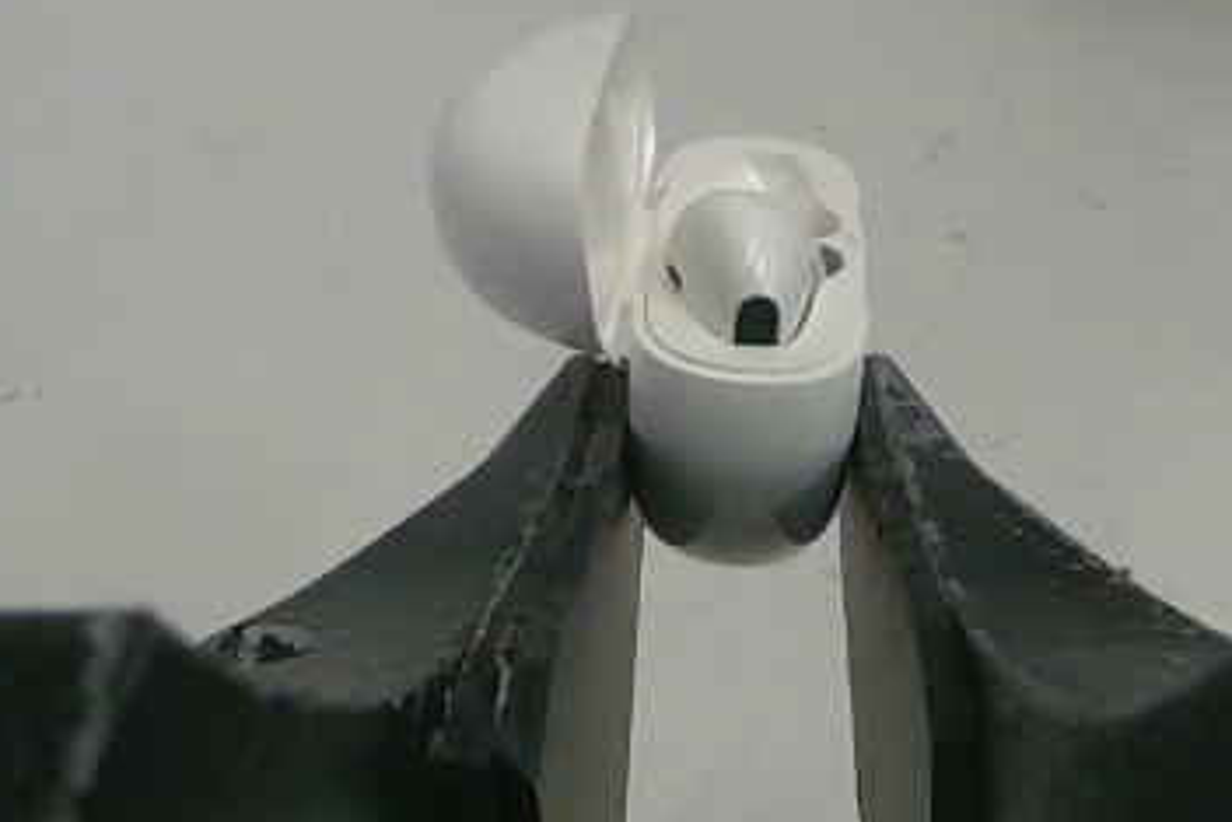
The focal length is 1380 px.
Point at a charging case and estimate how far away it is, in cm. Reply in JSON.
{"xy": [558, 201], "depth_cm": 11.4}
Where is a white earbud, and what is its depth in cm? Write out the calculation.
Position in the image: (736, 253)
Opposite edges: (672, 232), (810, 300)
Size in the image = √((810 − 672)² + (300 − 232)²) = 154 px
True size ≈ 1.4 cm
Depth = focal length × true size ÷ size in the image = 1380 × 1.4 ÷ 154 = 12.5 cm
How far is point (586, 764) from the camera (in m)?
0.100
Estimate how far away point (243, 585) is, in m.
0.325
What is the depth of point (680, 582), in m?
0.318
